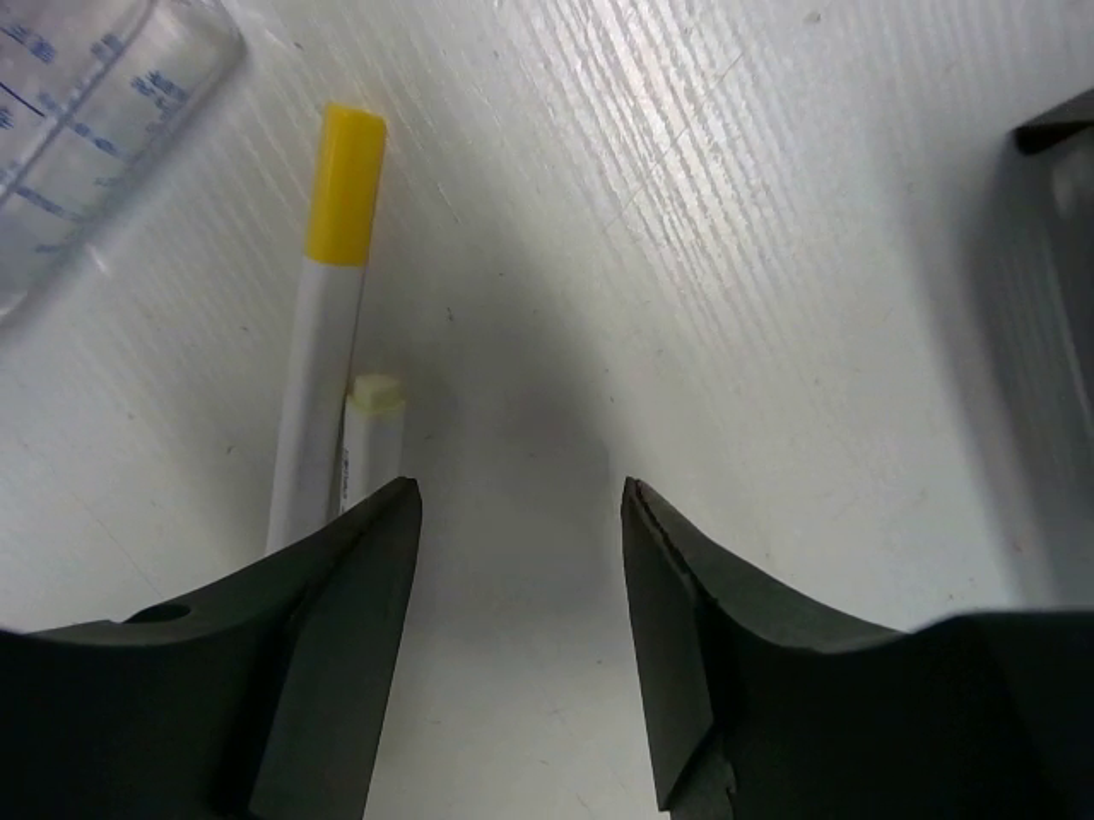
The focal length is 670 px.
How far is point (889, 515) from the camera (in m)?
0.172
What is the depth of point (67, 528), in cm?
16.5
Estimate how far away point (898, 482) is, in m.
0.169
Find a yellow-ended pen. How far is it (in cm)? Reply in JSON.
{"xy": [351, 146], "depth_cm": 13.2}
